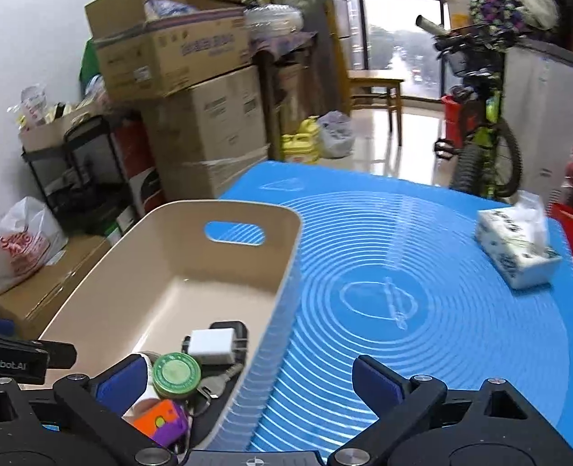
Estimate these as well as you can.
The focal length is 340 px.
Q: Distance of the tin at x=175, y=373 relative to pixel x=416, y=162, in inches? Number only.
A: 74.5
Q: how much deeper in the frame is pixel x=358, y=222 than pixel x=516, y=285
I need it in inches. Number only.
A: 6.4
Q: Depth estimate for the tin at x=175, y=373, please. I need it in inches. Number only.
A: 11.9
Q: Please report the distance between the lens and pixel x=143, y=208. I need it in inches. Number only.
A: 48.2
